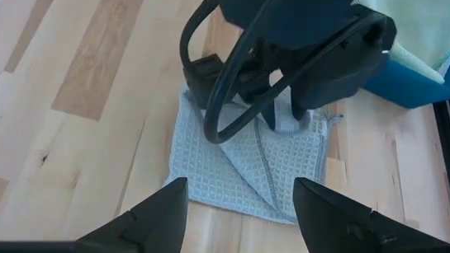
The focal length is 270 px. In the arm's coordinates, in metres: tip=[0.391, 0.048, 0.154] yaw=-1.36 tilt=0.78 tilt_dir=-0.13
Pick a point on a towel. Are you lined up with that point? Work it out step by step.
Towel: at (231, 168)
Going straight down, the gripper lands at: (172, 218)
Error right in the picture ≈ 0.062 m
Error up in the picture ≈ 0.055 m
Picture right, in the arm's axes = (cos(yaw), sin(yaw)) = (cos(-1.36), sin(-1.36)) = (0.209, -0.978)
Picture up, in the arm's axes = (-sin(yaw), cos(yaw)) = (0.978, 0.209)
Move = error right × picture right + error up × picture up = 0.062 × (0.209, -0.978) + 0.055 × (0.978, 0.209) = (0.067, -0.049) m
Target = tip + move = (0.391, 0.048) + (0.067, -0.049) = (0.458, -0.001) m
Distance to move = √(0.067² + (-0.049)²) = 0.083 m
Lined up (within 0.02 m)? 0.083 ≥ 0.02, so no
